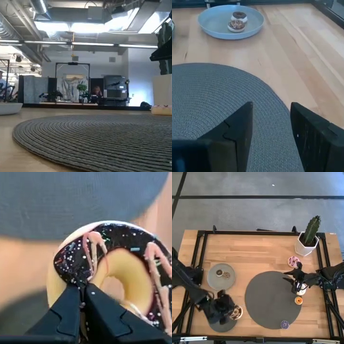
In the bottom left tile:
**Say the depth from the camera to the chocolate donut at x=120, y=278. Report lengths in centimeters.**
13.0

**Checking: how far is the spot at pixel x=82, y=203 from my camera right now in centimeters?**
25.5

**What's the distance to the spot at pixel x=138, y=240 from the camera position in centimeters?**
13.0

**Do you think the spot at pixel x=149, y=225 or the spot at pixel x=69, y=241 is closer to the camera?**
spot at pixel x=69, y=241

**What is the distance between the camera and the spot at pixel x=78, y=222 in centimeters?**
24.4

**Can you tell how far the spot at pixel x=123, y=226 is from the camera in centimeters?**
13.0

